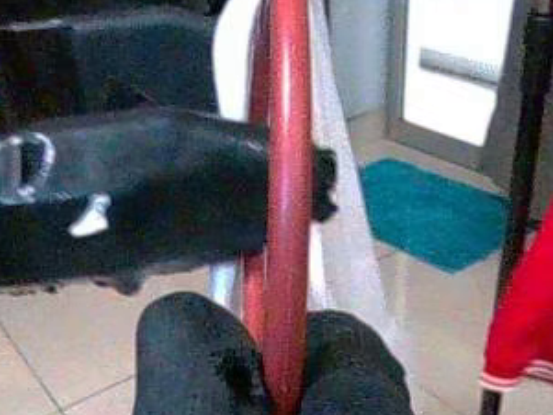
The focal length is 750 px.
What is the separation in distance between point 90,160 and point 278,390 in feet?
0.16

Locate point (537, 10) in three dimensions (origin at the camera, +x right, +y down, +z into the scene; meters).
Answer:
(0.230, -0.174, 0.697)

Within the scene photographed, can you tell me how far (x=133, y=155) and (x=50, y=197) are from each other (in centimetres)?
1.4

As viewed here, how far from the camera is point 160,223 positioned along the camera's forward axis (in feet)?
0.36

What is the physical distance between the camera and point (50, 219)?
0.358 ft

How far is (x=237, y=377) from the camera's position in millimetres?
74

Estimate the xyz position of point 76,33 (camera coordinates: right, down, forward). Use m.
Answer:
(-0.043, -0.037, 0.157)

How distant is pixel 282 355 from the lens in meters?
0.08

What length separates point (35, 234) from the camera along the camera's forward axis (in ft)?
0.36

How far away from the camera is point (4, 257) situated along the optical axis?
0.367 ft

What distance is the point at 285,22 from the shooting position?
3.34 inches

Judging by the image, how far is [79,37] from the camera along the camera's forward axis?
158 mm

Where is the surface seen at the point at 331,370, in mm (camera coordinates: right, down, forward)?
(6, 17, 79)

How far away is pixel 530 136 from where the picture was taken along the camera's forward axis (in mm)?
749
